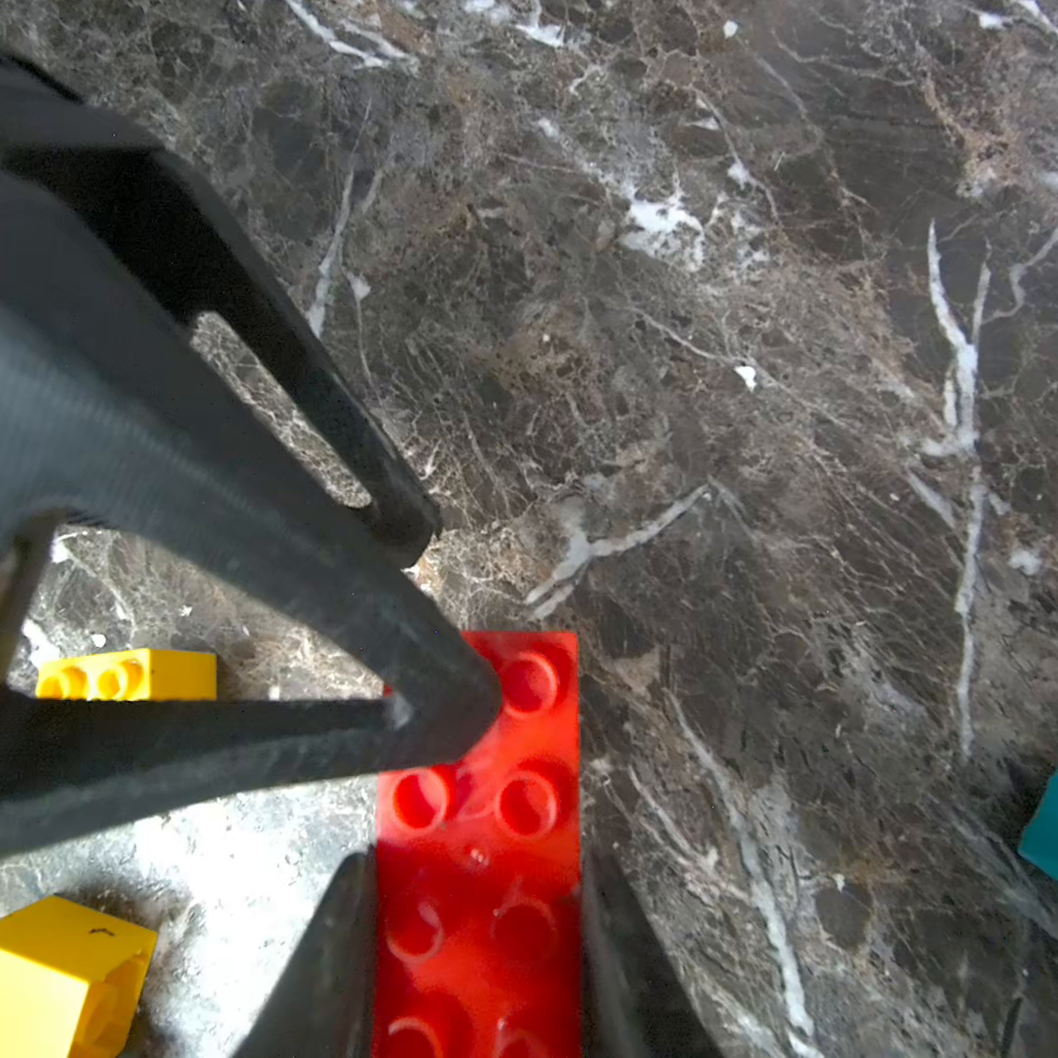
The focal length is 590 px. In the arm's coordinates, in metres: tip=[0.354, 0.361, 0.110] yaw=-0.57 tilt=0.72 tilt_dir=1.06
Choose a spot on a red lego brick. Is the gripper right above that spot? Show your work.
Red lego brick: pixel (478, 828)
Spot straight below the gripper: (470, 882)
Offset right in the picture ≈ 0.002 m
Offset up in the picture ≈ 0.010 m
Picture right, in the arm's axes = (cos(yaw), sin(yaw)) = (cos(-0.57), sin(-0.57)) = (0.842, -0.540)
Picture up, in the arm's axes = (-sin(yaw), cos(yaw)) = (0.540, 0.842)
Move = offset right · picture right + offset up · picture up = 0.002 · (0.842, -0.540) + 0.010 · (0.540, 0.842) = (0.007, 0.007) m
Target = tip + move = (0.354, 0.361) + (0.007, 0.007) = (0.361, 0.368) m
Length of the move = √(0.007² + 0.007²) = 0.010 m
Lined up (within 0.02 m)? 0.010 < 0.02, so yes
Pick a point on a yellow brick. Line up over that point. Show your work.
Yellow brick: pixel (125, 674)
Spot straight below the gripper: (470, 882)
Offset right in the picture ≈ -0.095 m
Offset up in the picture ≈ 0.033 m
Picture right, in the arm's axes = (cos(yaw), sin(yaw)) = (cos(-0.57), sin(-0.57)) = (0.842, -0.540)
Picture up, in the arm's axes = (-sin(yaw), cos(yaw)) = (0.540, 0.842)
Move = offset right · picture right + offset up · picture up = -0.095 · (0.842, -0.540) + 0.033 · (0.540, 0.842) = (-0.062, 0.079) m
Target = tip + move = (0.354, 0.361) + (-0.062, 0.079) = (0.292, 0.440) m
Length of the move = √((-0.062)² + 0.079²) = 0.100 m
Lined up to begin with (within 0.02 m)? 0.100 ≥ 0.02, so no
